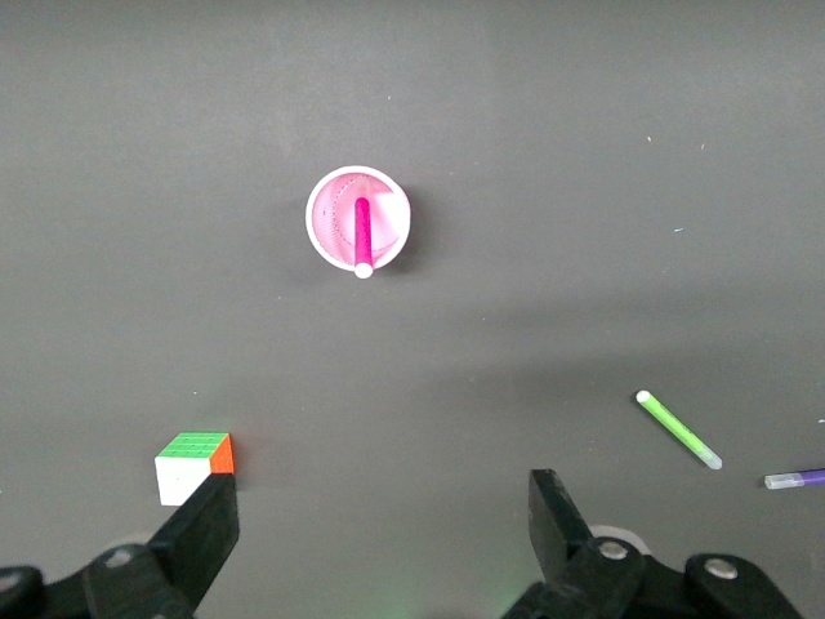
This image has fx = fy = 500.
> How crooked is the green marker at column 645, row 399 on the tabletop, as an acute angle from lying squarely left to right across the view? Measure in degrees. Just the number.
42
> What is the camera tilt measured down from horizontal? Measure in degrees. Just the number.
76
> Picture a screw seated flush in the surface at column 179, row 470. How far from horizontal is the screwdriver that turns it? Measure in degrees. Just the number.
87
